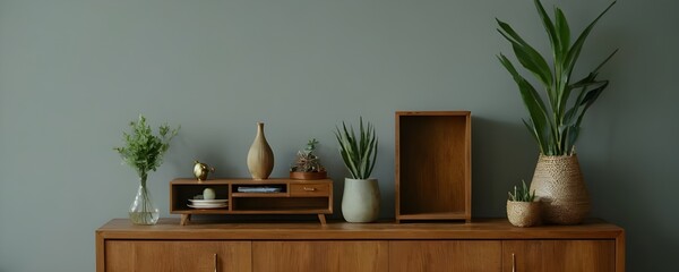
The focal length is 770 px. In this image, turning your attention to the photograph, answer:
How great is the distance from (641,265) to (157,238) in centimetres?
220

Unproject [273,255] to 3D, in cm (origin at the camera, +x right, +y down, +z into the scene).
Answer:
(-27, 49, 318)

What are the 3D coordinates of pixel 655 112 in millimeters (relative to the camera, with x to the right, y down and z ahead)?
(1470, -108, 3566)

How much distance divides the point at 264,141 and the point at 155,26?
75cm

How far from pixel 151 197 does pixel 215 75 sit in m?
0.63

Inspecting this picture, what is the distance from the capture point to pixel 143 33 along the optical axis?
354 centimetres

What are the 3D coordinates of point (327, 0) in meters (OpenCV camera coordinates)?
(-0.05, -0.63, 3.55)

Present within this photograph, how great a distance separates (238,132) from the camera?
3562 millimetres

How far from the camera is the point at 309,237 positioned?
3.17m

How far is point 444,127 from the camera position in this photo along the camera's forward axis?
3.56 m

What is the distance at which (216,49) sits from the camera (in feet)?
11.6

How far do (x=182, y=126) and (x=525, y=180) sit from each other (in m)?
1.61

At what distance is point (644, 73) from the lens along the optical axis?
3.56 meters

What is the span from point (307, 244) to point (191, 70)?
1000 millimetres

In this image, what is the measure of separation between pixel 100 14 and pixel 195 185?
0.91 m

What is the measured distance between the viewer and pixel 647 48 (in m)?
3.56

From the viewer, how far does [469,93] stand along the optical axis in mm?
3559

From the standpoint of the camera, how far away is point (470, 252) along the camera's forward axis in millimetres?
3168
